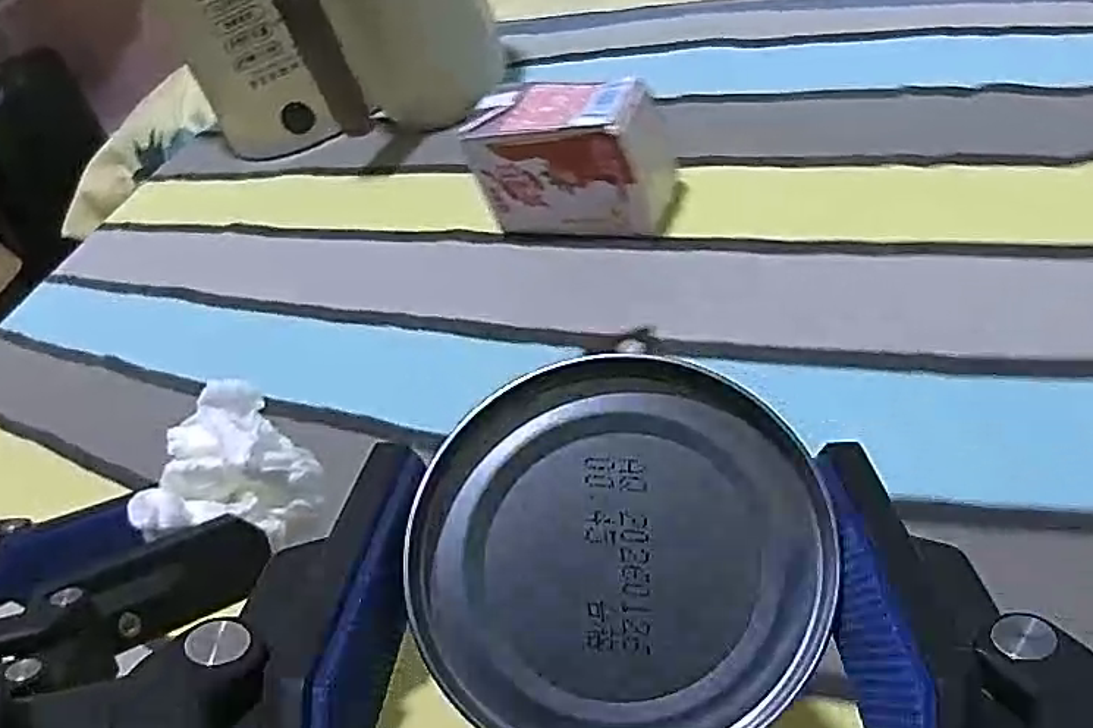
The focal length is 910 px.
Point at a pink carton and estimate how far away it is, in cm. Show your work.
Position in the image: (568, 160)
Opposite edges: (468, 166), (671, 154)
Span in the image = √((671 - 468)² + (166 - 154)²) = 203 px
True span ≈ 7.7 cm
Distance = focal length · true span / span in the image = 910 · 7.7 / 203 = 34.5 cm
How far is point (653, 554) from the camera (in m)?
0.103
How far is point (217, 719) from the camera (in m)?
0.065
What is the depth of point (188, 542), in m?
0.160
